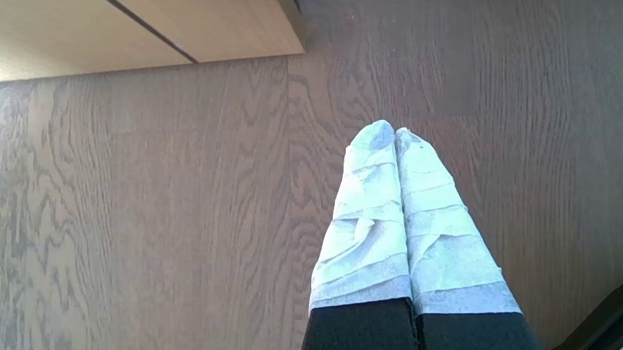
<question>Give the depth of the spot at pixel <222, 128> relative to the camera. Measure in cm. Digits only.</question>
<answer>68.5</answer>
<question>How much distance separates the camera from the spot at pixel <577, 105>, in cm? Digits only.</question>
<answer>62.5</answer>
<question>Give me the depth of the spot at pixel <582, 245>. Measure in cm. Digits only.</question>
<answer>61.8</answer>
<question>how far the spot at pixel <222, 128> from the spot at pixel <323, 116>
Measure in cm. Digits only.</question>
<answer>14.5</answer>
